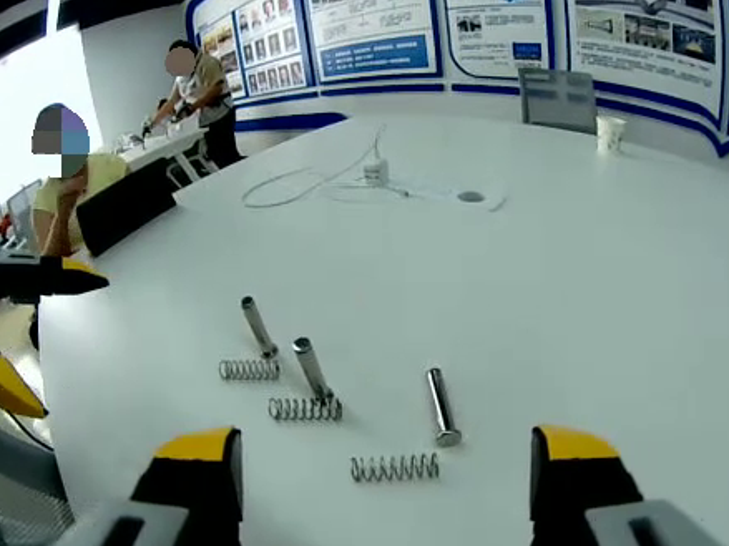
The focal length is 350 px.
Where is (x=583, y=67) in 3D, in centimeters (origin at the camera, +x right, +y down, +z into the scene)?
(121.9, -117.2, 143.3)

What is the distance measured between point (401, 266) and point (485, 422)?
0.199 meters

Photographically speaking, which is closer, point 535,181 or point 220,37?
point 535,181

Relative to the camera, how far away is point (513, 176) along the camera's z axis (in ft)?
1.788

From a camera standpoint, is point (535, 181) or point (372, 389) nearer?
point (372, 389)

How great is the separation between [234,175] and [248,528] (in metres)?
0.786

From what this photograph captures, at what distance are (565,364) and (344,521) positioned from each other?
0.629 ft

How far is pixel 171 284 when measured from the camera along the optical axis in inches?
16.17

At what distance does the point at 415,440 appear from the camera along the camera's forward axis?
0.204 meters

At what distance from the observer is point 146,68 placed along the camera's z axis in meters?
3.318

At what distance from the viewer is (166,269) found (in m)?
0.449

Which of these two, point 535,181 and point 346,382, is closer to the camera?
point 346,382

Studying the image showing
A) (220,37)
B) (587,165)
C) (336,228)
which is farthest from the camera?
(220,37)

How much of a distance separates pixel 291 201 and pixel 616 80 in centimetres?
194.4

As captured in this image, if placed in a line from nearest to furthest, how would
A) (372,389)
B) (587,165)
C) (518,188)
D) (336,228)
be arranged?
(372,389) → (336,228) → (518,188) → (587,165)

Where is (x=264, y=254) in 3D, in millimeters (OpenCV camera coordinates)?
(-128, -23, 437)

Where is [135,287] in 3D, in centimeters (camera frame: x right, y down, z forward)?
(-32.9, 2.2, 42.3)

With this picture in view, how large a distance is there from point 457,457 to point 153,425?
0.235 m

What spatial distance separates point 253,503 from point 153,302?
0.990 feet

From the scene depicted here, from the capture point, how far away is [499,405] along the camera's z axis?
8.38 inches

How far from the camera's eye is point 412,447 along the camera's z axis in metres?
0.200

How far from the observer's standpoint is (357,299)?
33.4cm

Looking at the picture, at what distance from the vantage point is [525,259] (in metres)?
0.345
